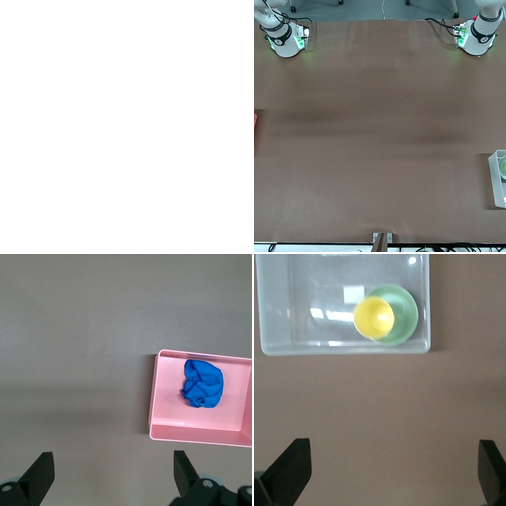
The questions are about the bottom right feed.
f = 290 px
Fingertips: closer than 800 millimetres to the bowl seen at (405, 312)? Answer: yep
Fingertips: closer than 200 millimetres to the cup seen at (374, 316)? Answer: nope
